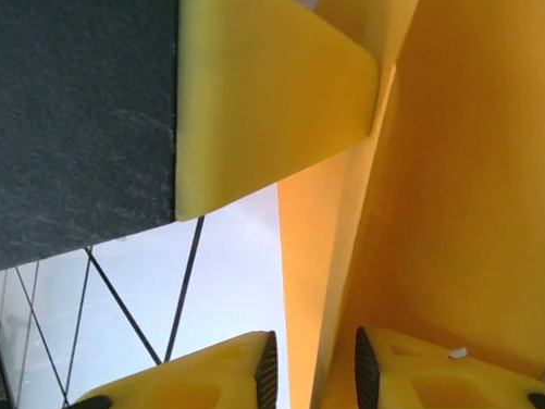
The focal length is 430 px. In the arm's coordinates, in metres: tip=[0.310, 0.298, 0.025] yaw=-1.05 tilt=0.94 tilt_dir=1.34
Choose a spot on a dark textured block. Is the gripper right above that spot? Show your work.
Dark textured block: pixel (71, 9)
Where the gripper would land: (318, 352)
Gap right in the image ≈ 0.015 m, ignoring height (the point only appears left of the landing spot because of the viewpoint)
Gap up in the image ≈ 0.052 m
Image right, in the arm's axes = (cos(yaw), sin(yaw)) = (cos(-1.05), sin(-1.05)) = (0.498, -0.867)
Image up, in the arm's axes = (-sin(yaw), cos(yaw)) = (0.867, 0.498)
Move = gap right * image right + gap up * image up = 0.015 * (0.498, -0.867) + 0.052 * (0.867, 0.498) = (0.053, 0.013) m
New position = tip + move = (0.310, 0.298) + (0.053, 0.013) = (0.363, 0.311) m
Length of the move = sqrt(0.053^2 + 0.013^2) = 0.055 m
Lined up (within 0.02 m)? 0.055 >= 0.02, so no
